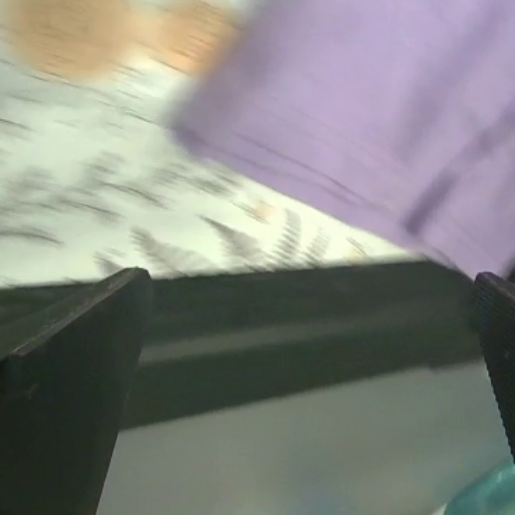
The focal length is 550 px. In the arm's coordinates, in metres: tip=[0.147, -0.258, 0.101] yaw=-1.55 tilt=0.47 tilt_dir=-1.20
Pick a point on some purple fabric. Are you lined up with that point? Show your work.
Purple fabric: pixel (467, 30)
Where the gripper would land: (204, 118)
Gap right in the image: about 0.120 m
Gap up in the image: about 0.015 m
Image right, in the arm's axes = (cos(yaw), sin(yaw)) = (cos(-1.55), sin(-1.55)) = (0.021, -1.000)
Image up, in the arm's axes = (-sin(yaw), cos(yaw)) = (1.000, 0.021)
Move = gap right * image right + gap up * image up = 0.120 * (0.021, -1.000) + 0.015 * (1.000, 0.021) = (0.018, -0.120) m
Target = tip + move = (0.147, -0.258) + (0.018, -0.120) = (0.165, -0.378) m
Distance to move = sqrt(0.018^2 + (-0.120)^2) = 0.121 m
Lined up (within 0.02 m)? 0.121 >= 0.02, so no
